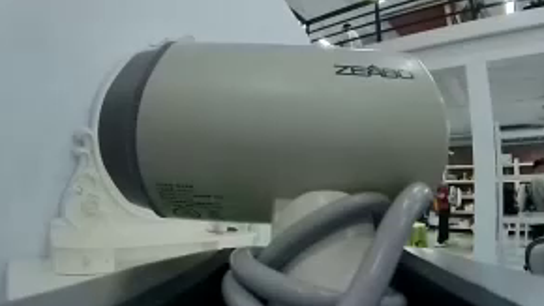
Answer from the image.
the barrel @ x=274, y=128 - width (millimeters): 65
camera range to the barrel @ x=274, y=128 (millimeters): 95
